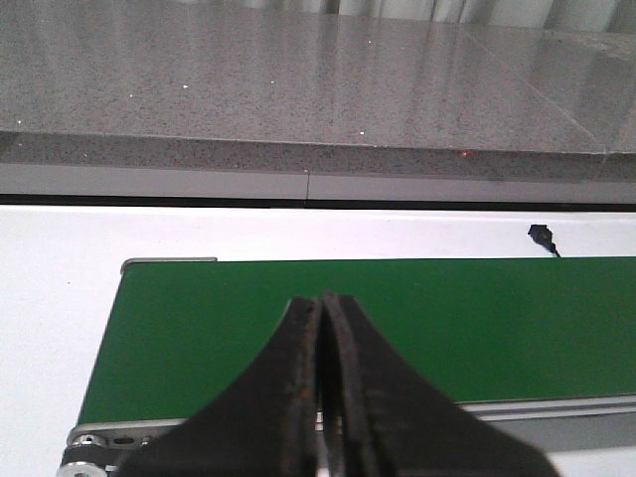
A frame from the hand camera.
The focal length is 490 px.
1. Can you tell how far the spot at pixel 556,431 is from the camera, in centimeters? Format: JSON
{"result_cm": 37.3}
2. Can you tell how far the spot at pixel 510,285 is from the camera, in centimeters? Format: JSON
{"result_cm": 43.7}
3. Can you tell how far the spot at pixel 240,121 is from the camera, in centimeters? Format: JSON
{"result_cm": 60.3}
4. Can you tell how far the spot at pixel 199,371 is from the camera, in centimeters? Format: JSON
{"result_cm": 33.8}
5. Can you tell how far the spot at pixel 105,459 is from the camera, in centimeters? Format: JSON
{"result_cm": 28.6}
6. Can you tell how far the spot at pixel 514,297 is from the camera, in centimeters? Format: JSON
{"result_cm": 42.5}
